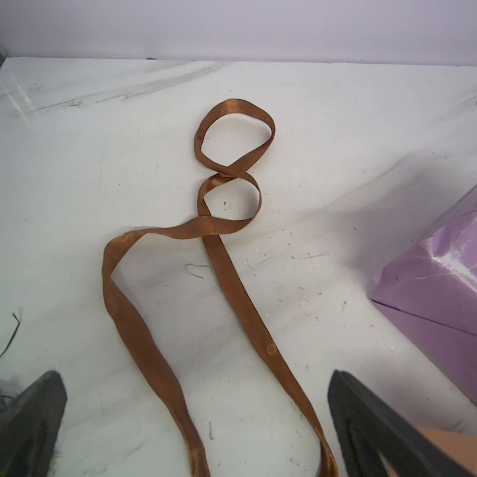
the brown ribbon at column 206, row 225 distance (gripper tips)	0.15m
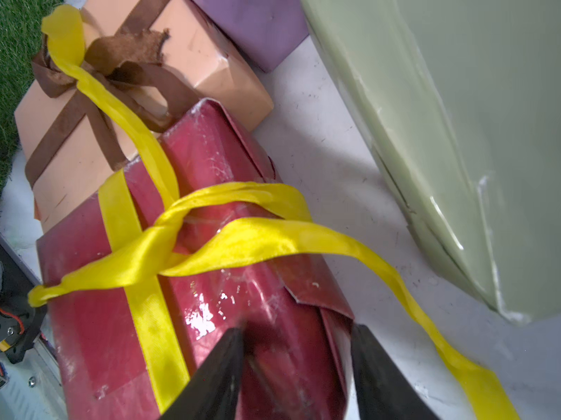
the yellow ribbon at column 253, row 239 distance (gripper tips)	0.04m
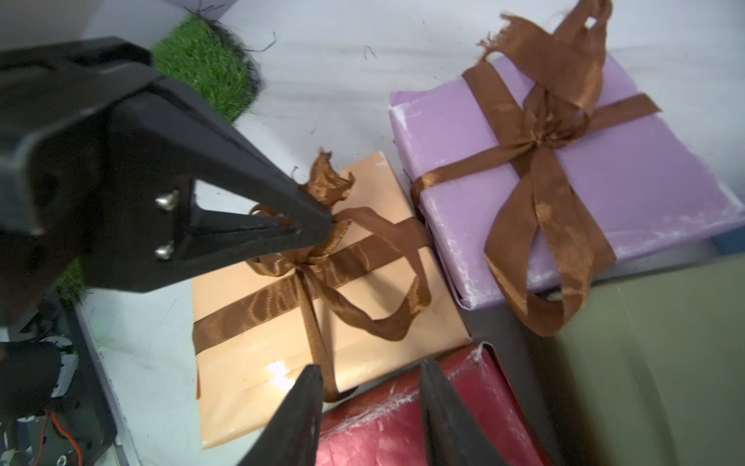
the lilac box at column 658, row 202 distance (gripper tips)	0.15m
